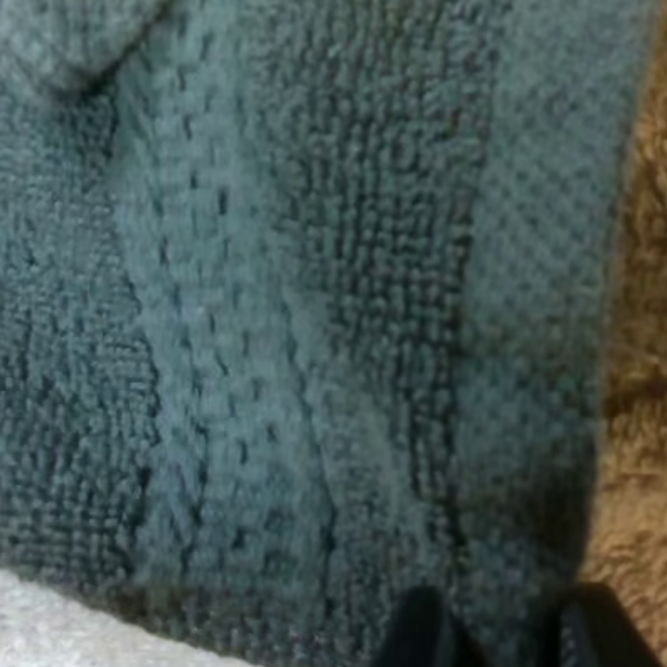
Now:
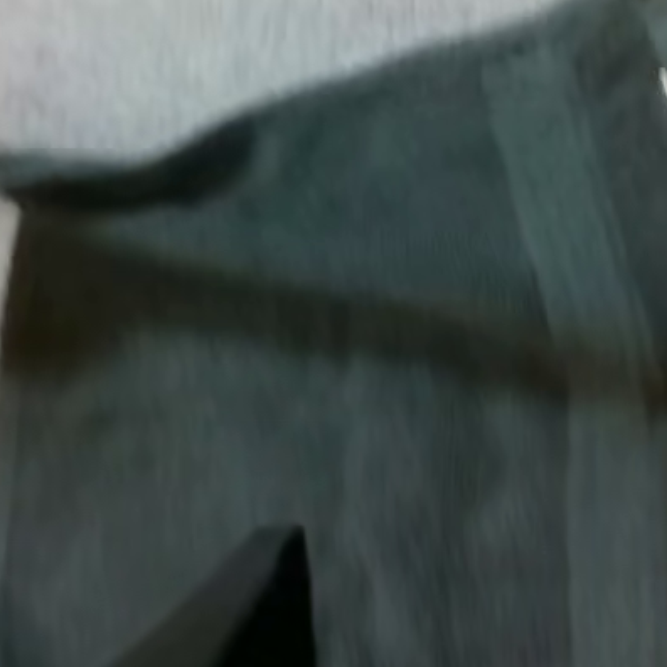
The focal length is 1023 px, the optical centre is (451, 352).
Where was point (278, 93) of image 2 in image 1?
out of view
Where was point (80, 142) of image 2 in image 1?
out of view
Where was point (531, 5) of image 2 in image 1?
out of view
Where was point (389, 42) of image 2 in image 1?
out of view
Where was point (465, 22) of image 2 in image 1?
out of view
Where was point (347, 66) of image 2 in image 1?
out of view
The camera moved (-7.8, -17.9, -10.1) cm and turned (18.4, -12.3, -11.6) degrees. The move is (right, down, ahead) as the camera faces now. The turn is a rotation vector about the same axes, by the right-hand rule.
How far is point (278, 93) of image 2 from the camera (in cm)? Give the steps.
Match in image 1: out of view, so can't triangulate
Depth by eye ≈ 35.6 cm
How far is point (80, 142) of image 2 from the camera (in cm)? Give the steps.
Match in image 1: out of view, so can't triangulate
Depth by eye ≈ 38.5 cm
